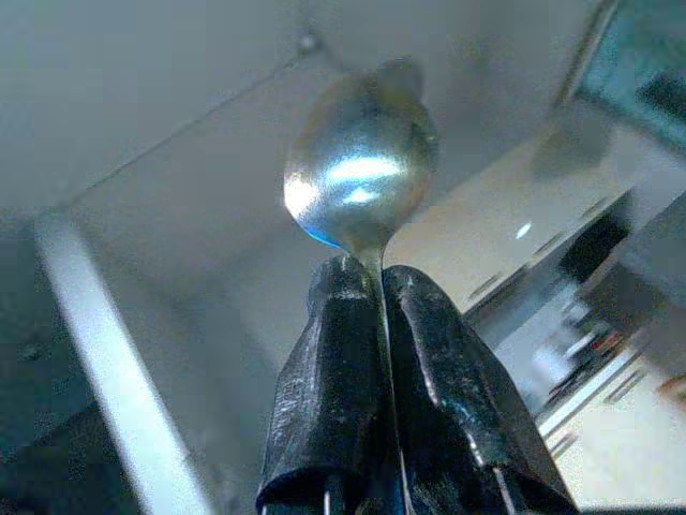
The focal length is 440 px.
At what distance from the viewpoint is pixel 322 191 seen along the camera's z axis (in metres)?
0.12

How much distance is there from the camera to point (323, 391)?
2.43 inches

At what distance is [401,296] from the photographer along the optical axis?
0.08 meters

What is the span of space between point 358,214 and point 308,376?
6.1 cm

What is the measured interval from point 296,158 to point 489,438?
0.324ft

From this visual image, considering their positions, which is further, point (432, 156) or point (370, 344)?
point (432, 156)

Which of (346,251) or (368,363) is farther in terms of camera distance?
(346,251)

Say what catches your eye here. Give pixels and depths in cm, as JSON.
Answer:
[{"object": "metal spoon", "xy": [361, 177], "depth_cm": 11.7}]

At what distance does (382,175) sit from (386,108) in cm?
2.1

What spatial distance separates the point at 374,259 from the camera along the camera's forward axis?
11.4cm

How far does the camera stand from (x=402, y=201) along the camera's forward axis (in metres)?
0.12

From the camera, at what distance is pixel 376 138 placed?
0.389 ft

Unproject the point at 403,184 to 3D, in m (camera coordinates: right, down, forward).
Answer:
(0.016, -0.019, 0.119)

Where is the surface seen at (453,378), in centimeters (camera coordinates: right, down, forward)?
(1.6, 1.8, 6.2)

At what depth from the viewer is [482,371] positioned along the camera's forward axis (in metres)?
0.07

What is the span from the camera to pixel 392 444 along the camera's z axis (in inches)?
2.58
